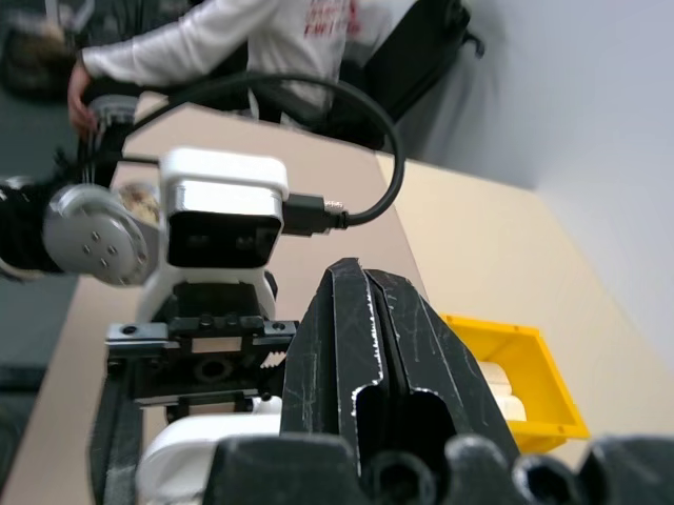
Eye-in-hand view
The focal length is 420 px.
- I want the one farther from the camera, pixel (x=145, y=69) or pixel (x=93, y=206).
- Pixel (x=145, y=69)
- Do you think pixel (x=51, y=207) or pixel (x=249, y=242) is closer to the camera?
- Pixel (x=249, y=242)
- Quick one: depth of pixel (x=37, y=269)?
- 27.8 centimeters
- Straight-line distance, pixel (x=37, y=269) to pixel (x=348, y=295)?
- 28.6 centimeters
